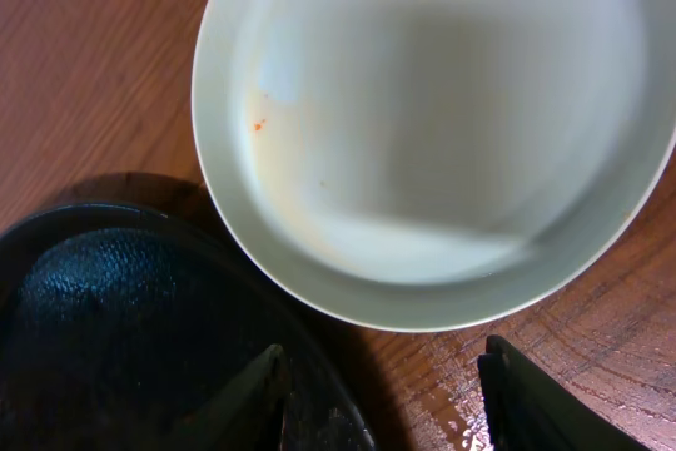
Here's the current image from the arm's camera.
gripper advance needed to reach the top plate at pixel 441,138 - 3.9in
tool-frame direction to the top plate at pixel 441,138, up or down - up
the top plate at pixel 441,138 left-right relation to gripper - right
